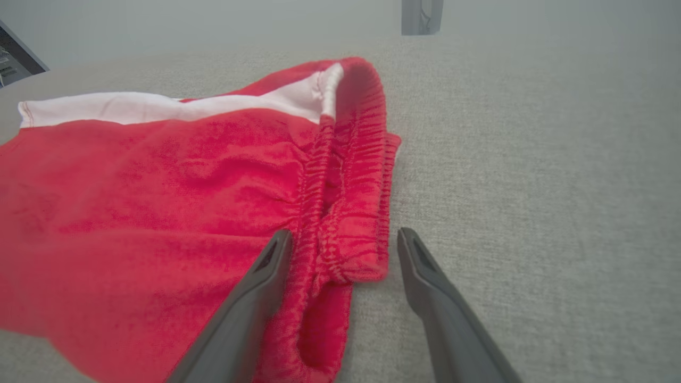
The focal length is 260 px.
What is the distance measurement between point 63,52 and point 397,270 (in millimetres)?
1032

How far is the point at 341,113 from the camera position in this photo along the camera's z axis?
12.0 cm

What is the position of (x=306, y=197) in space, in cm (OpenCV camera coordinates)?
(-1.4, -0.7, 11.3)

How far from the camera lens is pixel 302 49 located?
0.243 metres

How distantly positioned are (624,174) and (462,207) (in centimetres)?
7.9

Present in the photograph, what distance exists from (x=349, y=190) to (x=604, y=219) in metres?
0.107

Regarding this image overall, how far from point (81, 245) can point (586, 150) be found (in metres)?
0.240

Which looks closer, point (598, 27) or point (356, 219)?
point (356, 219)

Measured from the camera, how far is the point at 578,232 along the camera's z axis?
10.3 cm

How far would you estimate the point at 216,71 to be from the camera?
0.777 ft

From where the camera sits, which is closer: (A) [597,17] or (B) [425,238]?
(B) [425,238]

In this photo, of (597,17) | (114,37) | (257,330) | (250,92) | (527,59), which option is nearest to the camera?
(257,330)

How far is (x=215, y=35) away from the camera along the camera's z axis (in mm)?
553

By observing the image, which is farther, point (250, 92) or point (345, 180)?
point (250, 92)

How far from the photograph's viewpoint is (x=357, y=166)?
111 mm

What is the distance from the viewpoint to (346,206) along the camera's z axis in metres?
0.104

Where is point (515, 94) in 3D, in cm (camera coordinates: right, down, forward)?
(10.9, -7.3, 15.9)

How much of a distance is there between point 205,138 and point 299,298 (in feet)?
0.311

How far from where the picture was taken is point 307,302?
97 millimetres

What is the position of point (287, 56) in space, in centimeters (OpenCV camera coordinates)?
(-4.7, -14.2, 23.6)

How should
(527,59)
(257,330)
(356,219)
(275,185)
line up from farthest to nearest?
(527,59), (275,185), (356,219), (257,330)

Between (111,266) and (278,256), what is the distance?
0.075 meters

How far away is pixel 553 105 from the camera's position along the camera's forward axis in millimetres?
149
